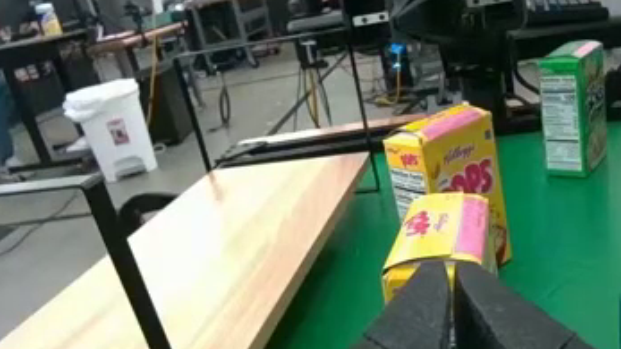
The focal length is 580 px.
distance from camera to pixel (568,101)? 520 millimeters
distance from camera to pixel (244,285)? 415 millimeters
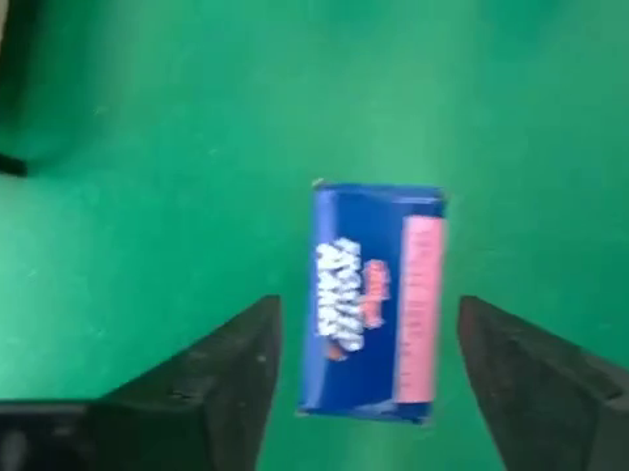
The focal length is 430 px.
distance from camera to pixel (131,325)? 260 millimeters
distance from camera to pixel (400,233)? 132 millimeters
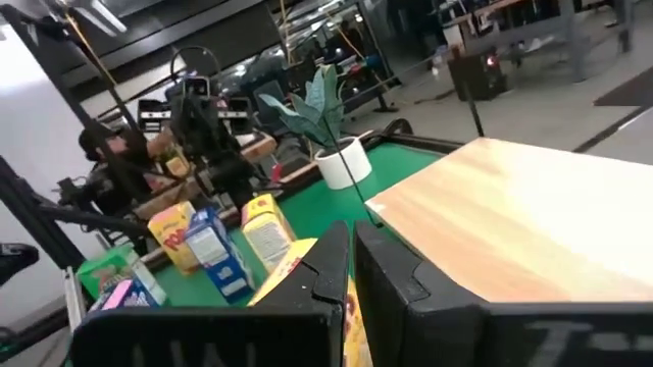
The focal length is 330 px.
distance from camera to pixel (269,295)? 64 millimeters
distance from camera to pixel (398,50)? 4905 millimeters
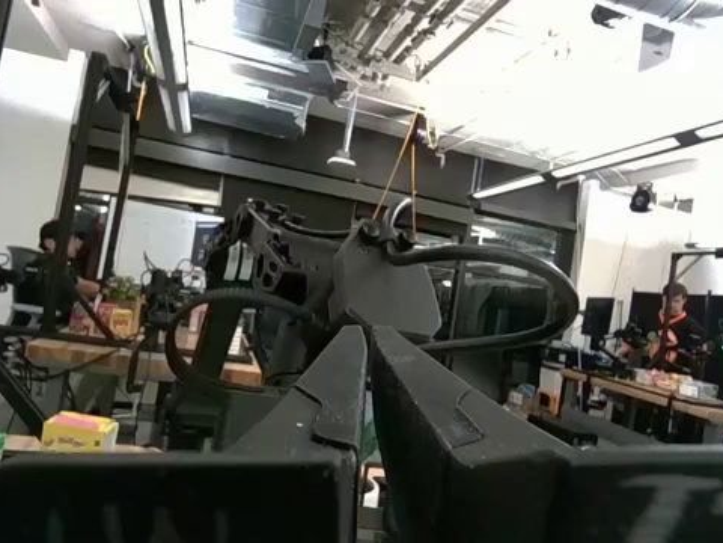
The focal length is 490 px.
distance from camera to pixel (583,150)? 4764 millimeters
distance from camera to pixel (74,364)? 1722 millimeters
